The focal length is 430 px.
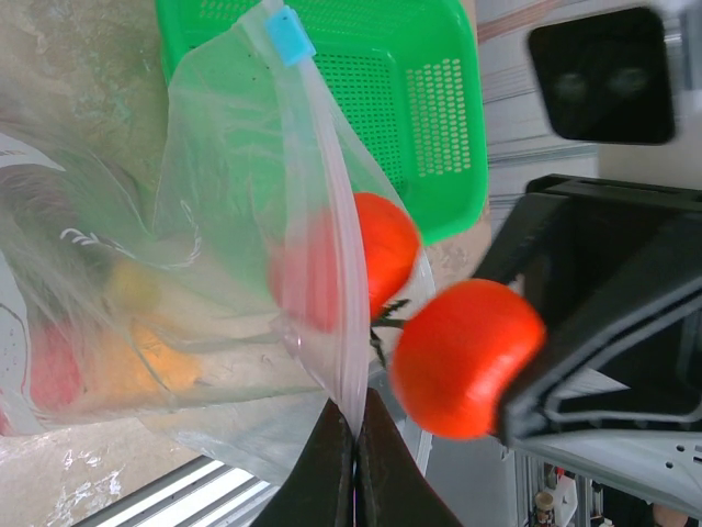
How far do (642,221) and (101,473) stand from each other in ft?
1.280

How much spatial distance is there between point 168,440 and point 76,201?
0.693 ft

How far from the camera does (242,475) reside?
419mm

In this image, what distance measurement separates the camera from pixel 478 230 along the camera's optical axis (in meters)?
0.716

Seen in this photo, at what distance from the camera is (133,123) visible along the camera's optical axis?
33.6 centimetres

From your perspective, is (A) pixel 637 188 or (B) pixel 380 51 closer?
(A) pixel 637 188

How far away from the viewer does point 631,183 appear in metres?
0.149

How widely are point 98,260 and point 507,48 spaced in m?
0.713

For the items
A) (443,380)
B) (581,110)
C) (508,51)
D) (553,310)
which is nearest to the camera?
(443,380)

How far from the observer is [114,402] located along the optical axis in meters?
0.330

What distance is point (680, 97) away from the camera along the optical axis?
0.384ft

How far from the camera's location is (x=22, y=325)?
286mm

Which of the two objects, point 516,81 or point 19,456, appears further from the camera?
point 516,81

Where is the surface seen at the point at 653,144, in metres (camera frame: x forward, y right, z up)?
(0.131, 0.095, 0.036)

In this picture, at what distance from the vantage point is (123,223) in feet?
1.080

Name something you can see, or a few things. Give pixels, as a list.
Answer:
- whitish zipper (336,208)

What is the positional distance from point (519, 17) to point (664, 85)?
2.331ft

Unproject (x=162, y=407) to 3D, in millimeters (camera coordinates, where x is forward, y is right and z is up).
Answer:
(351, -152, -121)
